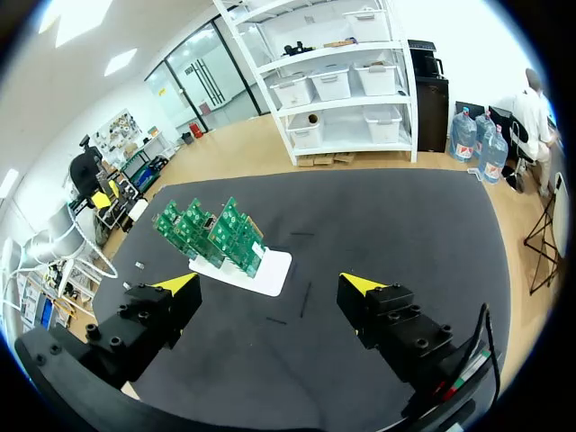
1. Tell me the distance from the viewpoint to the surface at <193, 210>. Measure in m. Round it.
Looks like 0.27 m.
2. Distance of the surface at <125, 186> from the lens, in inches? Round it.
Somewhere near 103 in.
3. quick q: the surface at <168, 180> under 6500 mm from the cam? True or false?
true
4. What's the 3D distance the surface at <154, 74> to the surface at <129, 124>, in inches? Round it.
About 55 in.
